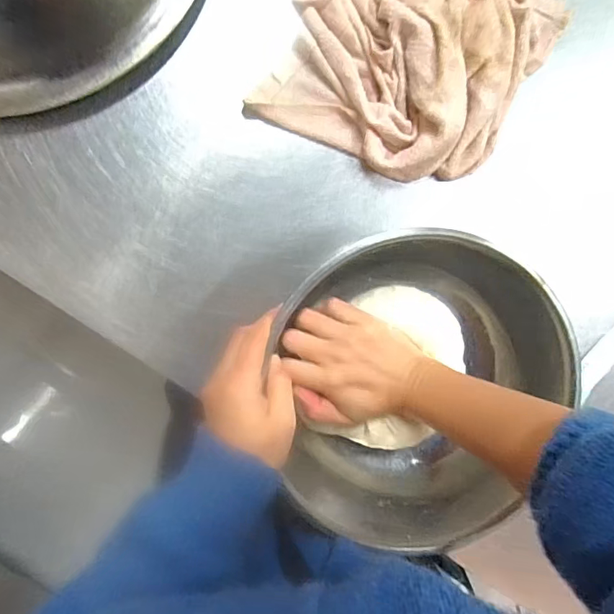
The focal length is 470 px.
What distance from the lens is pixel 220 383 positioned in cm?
34.0

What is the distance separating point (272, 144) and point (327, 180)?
58 mm

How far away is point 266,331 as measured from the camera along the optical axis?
1.126 feet

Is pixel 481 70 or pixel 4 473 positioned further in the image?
pixel 4 473

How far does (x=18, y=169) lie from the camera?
394 mm

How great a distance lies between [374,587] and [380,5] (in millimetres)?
415

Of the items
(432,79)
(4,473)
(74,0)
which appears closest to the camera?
(74,0)

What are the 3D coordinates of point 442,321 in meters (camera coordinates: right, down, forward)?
(0.121, 0.013, 0.418)

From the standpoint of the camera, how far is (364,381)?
379 millimetres

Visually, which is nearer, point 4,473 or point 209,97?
point 209,97

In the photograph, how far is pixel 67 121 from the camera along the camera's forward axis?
0.391 m

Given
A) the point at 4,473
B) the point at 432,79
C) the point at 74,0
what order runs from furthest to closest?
the point at 4,473 → the point at 432,79 → the point at 74,0

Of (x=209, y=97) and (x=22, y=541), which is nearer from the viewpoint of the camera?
(x=209, y=97)

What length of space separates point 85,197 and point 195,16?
0.181 metres

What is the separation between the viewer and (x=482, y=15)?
38.9 centimetres

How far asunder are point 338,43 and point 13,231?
32.2 centimetres

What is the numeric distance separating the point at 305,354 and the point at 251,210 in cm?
14.1

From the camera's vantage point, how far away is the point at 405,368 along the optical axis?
1.266 ft

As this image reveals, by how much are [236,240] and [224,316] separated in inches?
2.79

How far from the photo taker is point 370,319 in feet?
1.258

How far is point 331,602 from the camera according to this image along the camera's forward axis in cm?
20.9

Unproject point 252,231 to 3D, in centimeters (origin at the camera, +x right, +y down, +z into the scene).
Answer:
(-5.0, -7.0, 42.3)

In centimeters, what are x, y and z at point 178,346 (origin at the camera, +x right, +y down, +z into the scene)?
(-11.7, 3.5, 42.5)
